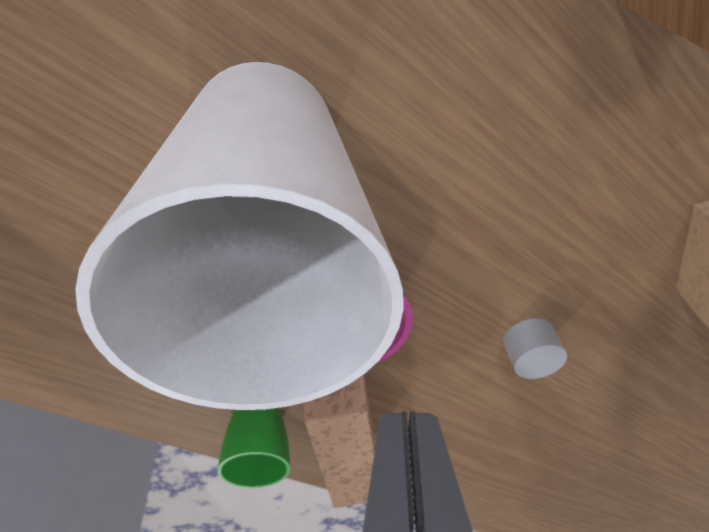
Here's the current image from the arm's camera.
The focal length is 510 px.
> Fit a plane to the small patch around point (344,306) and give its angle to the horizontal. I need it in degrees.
83°
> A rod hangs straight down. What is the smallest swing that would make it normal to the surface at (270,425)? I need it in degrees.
81°
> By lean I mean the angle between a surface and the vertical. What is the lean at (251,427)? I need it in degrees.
8°
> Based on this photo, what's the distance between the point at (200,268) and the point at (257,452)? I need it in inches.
7 inches
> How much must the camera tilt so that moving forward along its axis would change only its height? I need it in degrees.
41°
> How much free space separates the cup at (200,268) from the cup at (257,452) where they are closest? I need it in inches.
6 inches
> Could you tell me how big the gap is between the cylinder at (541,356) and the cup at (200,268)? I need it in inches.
6 inches
